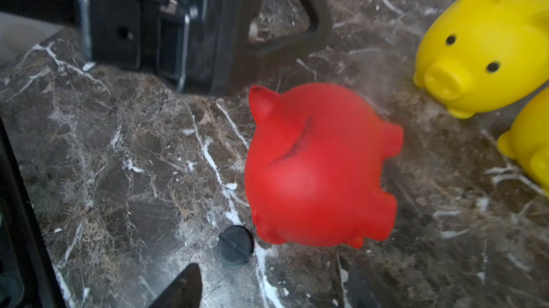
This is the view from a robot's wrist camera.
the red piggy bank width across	3.3 inches
